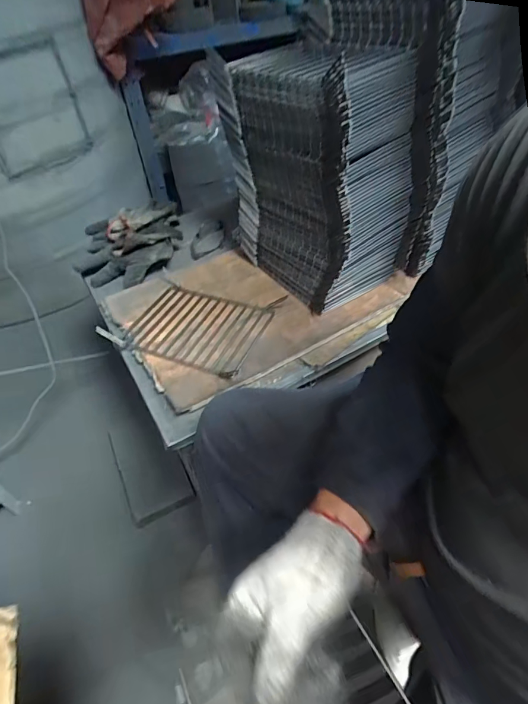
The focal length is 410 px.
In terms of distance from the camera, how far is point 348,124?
22.74 inches

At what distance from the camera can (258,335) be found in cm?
78.1

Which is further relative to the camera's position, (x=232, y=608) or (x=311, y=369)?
(x=311, y=369)

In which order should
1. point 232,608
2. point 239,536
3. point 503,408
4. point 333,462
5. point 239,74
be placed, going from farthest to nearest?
1. point 239,74
2. point 239,536
3. point 333,462
4. point 232,608
5. point 503,408

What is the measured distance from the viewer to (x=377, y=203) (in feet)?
2.391

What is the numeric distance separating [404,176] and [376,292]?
0.734 ft

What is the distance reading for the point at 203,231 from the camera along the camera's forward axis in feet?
3.378

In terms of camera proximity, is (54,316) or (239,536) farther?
(54,316)

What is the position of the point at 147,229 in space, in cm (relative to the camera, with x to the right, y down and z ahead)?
(-25.8, -27.1, 91.2)

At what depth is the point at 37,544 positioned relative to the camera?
1169mm

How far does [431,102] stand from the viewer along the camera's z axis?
0.686 m

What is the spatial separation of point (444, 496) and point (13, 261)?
159.7 centimetres

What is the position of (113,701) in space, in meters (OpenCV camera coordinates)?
(-0.285, 0.662, 0.781)

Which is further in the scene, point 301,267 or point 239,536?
point 301,267

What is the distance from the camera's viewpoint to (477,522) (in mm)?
335

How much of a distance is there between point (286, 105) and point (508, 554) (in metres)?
0.668

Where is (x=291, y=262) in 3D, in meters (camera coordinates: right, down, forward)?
(0.056, -0.181, 0.829)

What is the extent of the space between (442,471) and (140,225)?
0.793 m

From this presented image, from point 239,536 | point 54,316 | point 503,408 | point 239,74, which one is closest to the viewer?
point 503,408

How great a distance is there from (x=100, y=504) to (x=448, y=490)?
1.188m

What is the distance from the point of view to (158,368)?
725mm

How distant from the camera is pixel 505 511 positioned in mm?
309

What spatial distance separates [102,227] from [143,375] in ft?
1.401
